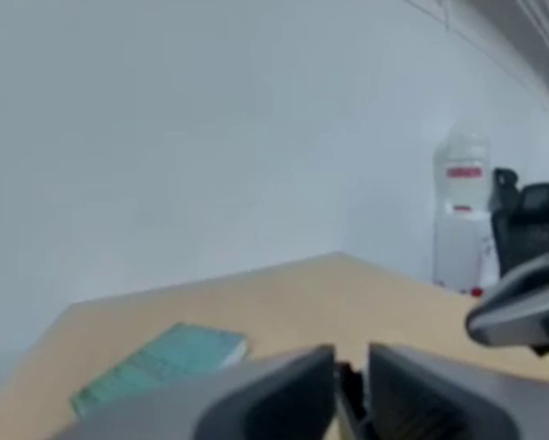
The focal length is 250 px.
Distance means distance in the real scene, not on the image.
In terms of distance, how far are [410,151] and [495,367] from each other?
1098mm

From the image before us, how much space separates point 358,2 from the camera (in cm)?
92.1

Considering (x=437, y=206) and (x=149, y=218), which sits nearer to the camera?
(x=149, y=218)

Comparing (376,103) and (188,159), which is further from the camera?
(376,103)

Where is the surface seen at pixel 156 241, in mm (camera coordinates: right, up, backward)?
(-386, -66, -807)

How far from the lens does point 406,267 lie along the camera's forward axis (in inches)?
44.94

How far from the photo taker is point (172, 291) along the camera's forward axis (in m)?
0.772

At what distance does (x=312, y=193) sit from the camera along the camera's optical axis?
95.0 cm

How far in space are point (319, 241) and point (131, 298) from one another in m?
0.687

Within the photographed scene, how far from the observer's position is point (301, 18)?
85.9cm

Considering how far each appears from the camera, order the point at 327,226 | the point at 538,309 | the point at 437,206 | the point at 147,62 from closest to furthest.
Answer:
1. the point at 538,309
2. the point at 147,62
3. the point at 327,226
4. the point at 437,206

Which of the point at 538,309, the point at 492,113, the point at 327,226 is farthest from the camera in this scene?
the point at 492,113

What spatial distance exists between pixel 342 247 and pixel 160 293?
69.7 centimetres

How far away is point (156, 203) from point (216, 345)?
54.8 cm

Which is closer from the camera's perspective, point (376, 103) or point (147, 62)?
point (147, 62)

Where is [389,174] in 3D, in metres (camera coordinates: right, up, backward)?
(0.531, 0.222, -1.056)

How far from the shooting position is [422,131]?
109.9 cm

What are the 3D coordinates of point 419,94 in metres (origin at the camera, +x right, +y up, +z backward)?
(0.730, 0.693, -1.072)

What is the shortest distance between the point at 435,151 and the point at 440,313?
1086mm

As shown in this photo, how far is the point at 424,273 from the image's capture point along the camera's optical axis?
3.906 ft

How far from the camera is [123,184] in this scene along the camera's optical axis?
0.761 meters

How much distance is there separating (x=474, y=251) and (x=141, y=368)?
1350 millimetres

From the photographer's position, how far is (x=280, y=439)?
0.070 meters
